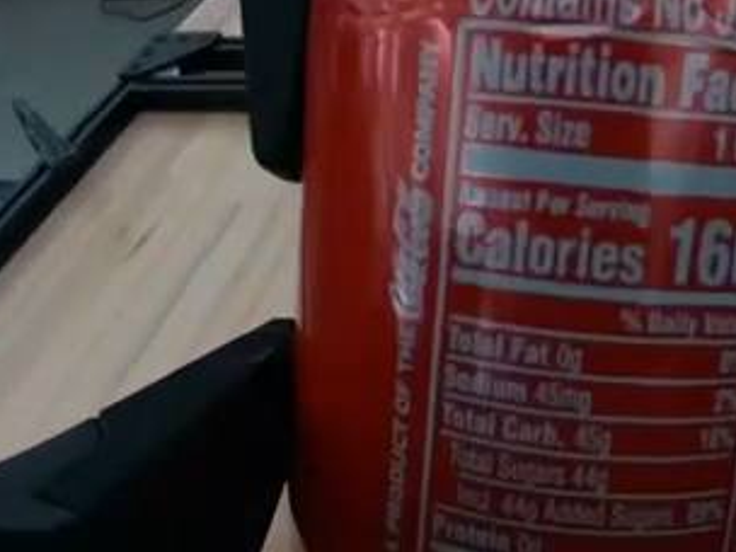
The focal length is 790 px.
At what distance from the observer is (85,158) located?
56.9 centimetres

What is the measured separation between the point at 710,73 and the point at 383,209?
0.033m

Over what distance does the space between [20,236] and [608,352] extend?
1.698 feet

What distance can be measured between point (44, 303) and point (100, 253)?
1.72 inches

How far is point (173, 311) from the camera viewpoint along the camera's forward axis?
1.484 feet

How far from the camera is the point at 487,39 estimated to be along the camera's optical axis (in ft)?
0.222

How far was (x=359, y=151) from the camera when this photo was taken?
7.8 cm

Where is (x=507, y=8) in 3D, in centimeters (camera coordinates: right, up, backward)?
(1.2, 2.4, -6.7)

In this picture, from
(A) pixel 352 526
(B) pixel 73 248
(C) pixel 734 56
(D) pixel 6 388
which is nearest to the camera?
(C) pixel 734 56

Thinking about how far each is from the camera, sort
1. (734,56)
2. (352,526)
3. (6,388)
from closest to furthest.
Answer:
1. (734,56)
2. (352,526)
3. (6,388)

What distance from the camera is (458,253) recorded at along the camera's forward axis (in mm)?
72

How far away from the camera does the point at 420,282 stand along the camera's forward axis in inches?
2.94

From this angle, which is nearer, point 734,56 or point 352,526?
point 734,56

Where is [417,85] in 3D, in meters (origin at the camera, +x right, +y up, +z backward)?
(0.005, 0.018, -0.072)

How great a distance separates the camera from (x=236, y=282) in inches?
17.92

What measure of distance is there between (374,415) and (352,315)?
0.40 inches

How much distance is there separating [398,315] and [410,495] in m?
0.018

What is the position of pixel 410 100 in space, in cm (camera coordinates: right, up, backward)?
(0.4, 1.6, -7.3)

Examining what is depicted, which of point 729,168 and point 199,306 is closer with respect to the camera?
point 729,168

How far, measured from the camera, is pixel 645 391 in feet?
0.225

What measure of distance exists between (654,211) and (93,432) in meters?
0.054

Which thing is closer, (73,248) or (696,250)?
(696,250)

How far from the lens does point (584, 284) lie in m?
0.068
